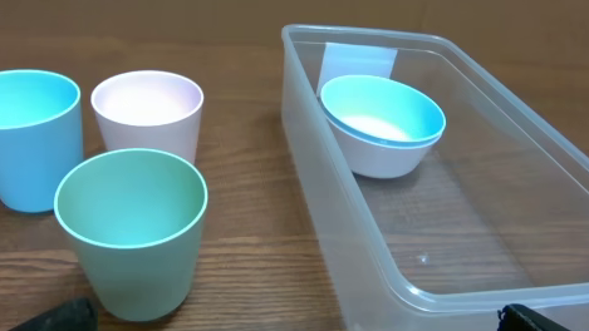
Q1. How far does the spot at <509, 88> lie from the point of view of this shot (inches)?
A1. 24.2 in

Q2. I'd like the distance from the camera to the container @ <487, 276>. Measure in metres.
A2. 0.315 m

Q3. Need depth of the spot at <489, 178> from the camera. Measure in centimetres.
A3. 36.9 cm

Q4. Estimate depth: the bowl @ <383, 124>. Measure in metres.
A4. 0.436 m

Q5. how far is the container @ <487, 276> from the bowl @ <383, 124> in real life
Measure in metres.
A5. 0.187 m

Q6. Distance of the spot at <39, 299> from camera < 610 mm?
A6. Yes

